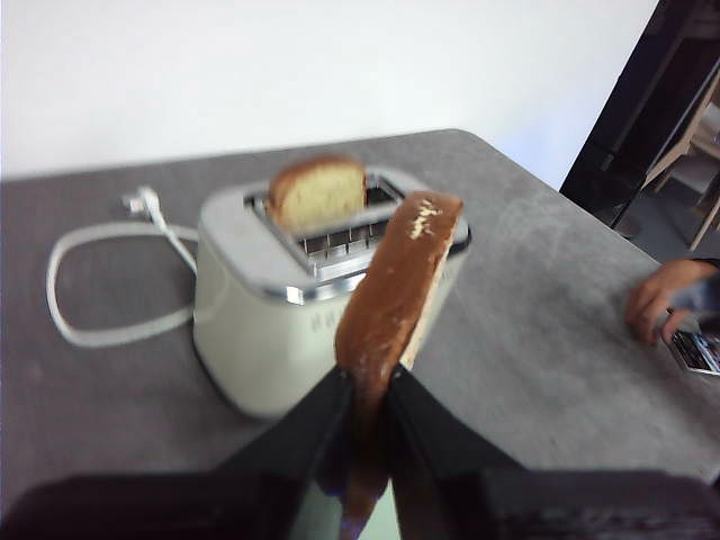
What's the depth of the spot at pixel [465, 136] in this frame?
118.2cm
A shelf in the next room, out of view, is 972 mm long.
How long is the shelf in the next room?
972 mm
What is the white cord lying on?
The dark grey tabletop
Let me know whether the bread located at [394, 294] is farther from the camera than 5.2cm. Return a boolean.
True
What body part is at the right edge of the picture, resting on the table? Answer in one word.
Hand
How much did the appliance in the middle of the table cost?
Can't tell from the photo
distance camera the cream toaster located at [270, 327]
40.1cm
